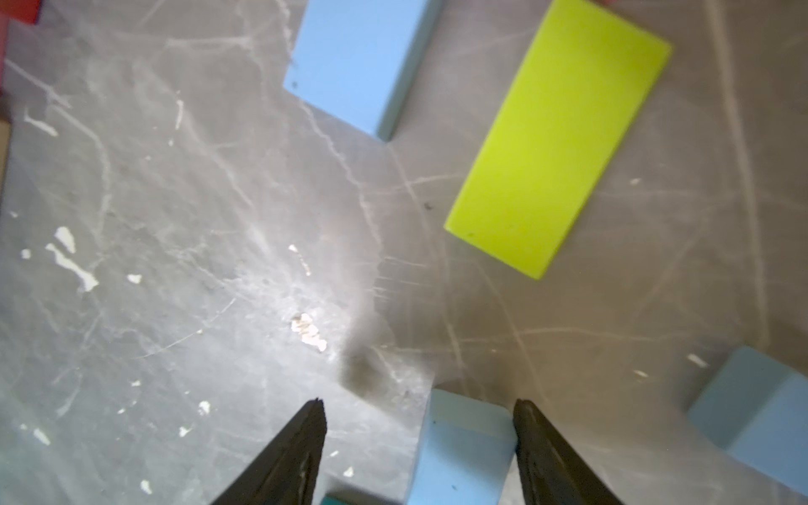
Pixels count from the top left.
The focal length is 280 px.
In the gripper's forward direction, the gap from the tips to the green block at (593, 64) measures 21 mm.
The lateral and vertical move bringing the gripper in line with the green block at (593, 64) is 44 mm to the right and 96 mm up.
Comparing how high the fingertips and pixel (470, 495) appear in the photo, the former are higher.
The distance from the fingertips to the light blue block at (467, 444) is 18 mm.
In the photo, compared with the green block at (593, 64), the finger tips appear lower.
